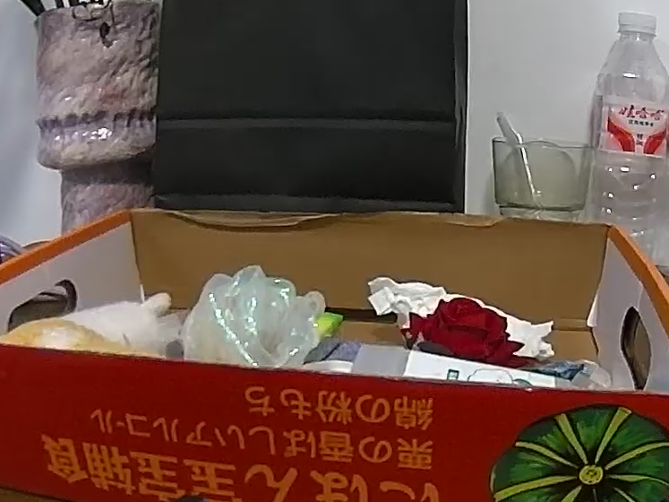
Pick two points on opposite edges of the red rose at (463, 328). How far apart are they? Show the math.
Real size: about 5.2 cm
Endpoints: (410, 316), (511, 339)
Size in the image = sqrt((511 - 410)^2 + (339 - 316)^2) = 104 px
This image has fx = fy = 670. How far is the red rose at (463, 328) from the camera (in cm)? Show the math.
Depth = focal length * real size / size in the image = 670 * 5.2 / 104 = 33.5 cm
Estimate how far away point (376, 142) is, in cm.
49.3
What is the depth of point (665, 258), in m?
0.56
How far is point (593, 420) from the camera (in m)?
0.20
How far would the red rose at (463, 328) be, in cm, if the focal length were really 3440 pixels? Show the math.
Depth = focal length * real size / size in the image = 3440 * 5.2 / 104 = 172.0 cm
